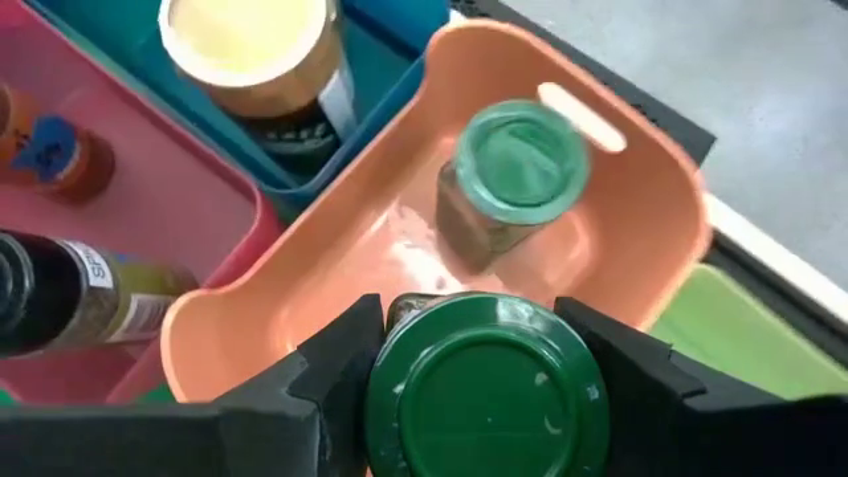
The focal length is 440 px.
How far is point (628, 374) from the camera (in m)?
0.074
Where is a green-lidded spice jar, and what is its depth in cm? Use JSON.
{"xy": [480, 388], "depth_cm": 7.6}
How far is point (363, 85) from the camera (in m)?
0.267
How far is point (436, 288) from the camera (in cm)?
24.3
